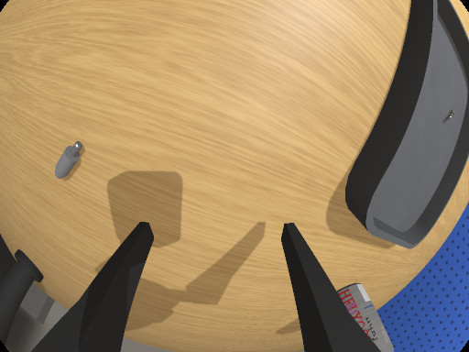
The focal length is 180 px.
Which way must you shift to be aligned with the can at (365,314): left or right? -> right
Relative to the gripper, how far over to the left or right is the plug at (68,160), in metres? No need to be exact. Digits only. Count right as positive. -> -0.09
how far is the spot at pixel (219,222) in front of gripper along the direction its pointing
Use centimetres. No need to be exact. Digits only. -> 2
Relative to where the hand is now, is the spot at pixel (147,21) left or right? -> left
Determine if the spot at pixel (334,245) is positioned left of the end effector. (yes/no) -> no
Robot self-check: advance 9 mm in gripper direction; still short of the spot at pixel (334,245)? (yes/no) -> yes
